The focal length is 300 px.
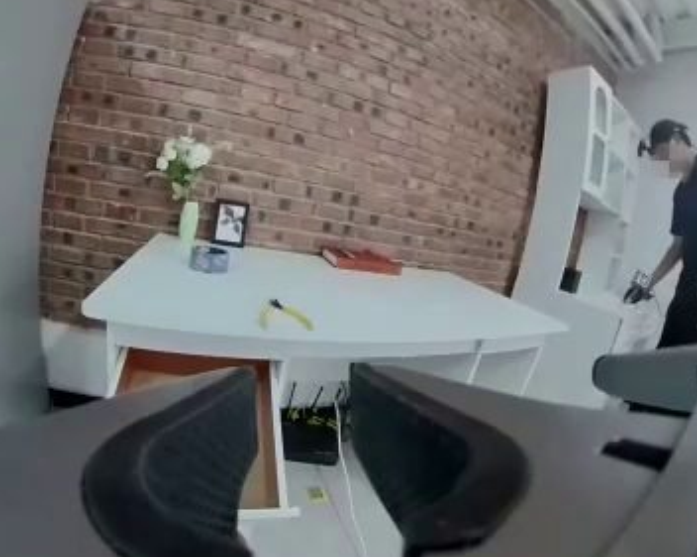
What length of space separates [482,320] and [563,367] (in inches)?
38.60

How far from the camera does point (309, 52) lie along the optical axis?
83.6 centimetres

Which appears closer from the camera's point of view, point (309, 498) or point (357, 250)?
point (309, 498)

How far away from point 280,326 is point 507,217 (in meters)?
1.506

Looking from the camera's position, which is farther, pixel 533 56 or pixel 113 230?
pixel 533 56

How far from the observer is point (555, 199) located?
4.642 ft

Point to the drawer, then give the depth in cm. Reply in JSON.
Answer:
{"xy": [159, 367], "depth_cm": 53.2}

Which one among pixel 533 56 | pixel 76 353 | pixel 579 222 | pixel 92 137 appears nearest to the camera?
pixel 92 137

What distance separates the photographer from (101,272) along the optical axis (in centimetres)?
77.5

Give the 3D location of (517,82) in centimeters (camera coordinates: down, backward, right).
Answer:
(-100.7, -131.0, 95.0)

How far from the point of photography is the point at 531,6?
122.2 cm

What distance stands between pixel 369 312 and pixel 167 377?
0.442 meters

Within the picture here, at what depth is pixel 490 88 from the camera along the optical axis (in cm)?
123.3

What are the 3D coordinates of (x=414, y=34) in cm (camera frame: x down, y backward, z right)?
(-97.9, -97.8, 30.6)

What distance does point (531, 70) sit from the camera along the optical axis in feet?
4.392

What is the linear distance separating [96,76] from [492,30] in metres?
1.739

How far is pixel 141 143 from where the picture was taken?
27.91 inches

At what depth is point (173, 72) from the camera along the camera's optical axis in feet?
2.214
